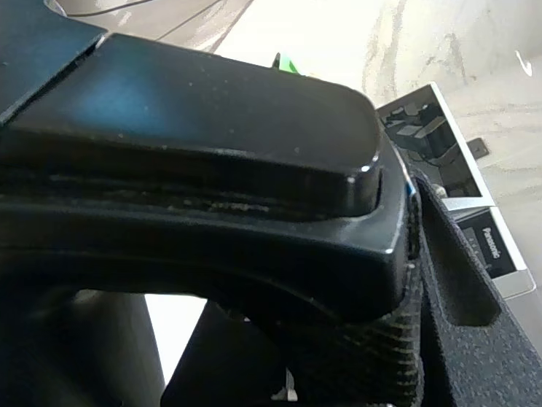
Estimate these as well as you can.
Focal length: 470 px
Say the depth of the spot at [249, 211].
0.061 metres.
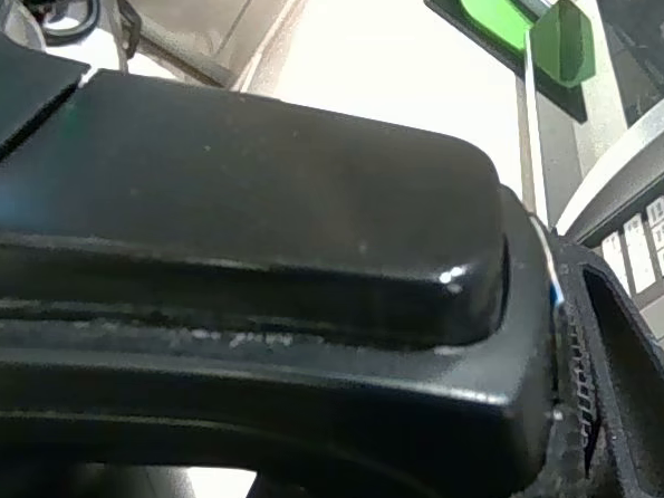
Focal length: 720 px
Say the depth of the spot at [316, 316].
0.062 metres.
